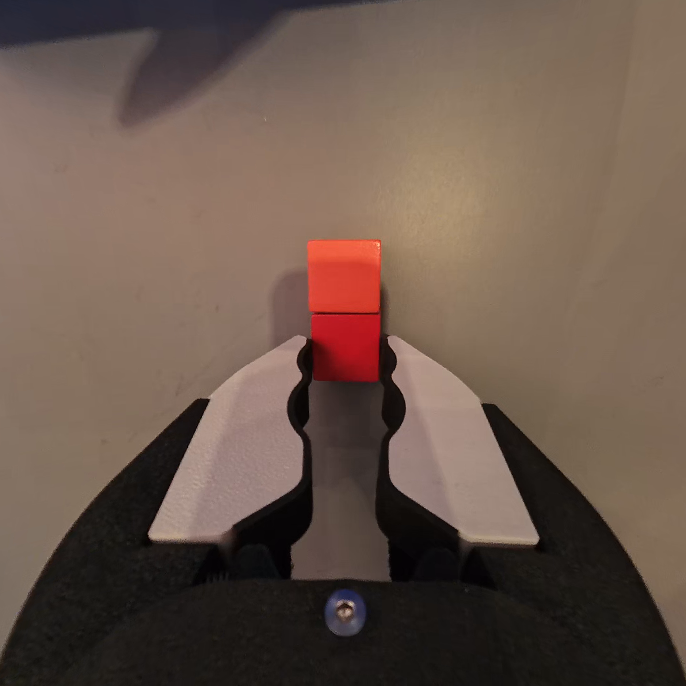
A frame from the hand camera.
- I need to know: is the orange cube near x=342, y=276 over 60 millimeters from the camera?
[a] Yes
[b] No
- a
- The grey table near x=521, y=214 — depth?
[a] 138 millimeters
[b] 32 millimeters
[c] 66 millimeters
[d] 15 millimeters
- a
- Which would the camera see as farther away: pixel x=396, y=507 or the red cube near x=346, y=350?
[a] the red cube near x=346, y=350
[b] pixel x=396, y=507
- a
